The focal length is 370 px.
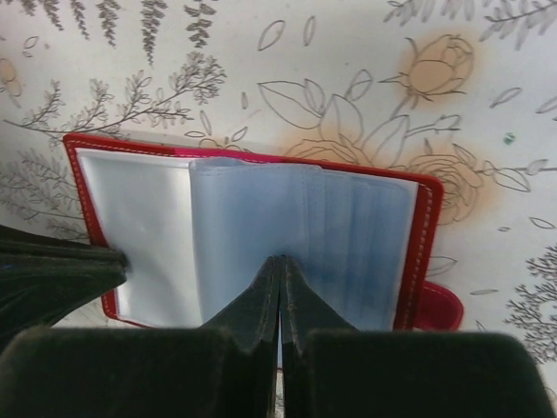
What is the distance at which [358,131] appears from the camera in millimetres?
130

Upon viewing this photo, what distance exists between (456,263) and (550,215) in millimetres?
33

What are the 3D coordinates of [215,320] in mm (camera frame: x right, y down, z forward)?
(-14, 25, 84)

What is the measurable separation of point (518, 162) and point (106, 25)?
0.515ft

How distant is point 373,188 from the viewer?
0.437ft

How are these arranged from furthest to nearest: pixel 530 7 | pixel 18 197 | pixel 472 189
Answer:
pixel 18 197 > pixel 472 189 > pixel 530 7

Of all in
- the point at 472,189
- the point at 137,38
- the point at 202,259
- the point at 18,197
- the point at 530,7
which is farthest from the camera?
the point at 18,197

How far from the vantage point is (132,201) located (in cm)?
17.0

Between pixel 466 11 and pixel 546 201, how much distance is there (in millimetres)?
64

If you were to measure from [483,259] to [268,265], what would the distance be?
0.251ft

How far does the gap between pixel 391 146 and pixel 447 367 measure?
106 mm

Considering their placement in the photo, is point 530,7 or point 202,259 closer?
point 530,7

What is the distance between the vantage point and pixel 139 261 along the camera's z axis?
18.3cm

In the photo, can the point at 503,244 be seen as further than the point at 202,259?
No

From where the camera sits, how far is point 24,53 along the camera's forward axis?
16.4 centimetres

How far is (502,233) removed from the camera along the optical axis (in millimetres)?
126

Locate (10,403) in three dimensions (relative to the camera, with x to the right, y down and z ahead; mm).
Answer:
(-22, 16, 30)

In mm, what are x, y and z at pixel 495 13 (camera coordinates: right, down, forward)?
(62, -55, 105)

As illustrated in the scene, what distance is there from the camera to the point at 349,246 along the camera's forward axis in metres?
0.14

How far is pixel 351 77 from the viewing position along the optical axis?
12.4cm

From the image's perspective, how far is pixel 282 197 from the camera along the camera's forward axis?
0.476 ft

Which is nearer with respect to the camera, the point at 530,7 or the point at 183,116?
the point at 530,7

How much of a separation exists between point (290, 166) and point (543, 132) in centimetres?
8.1
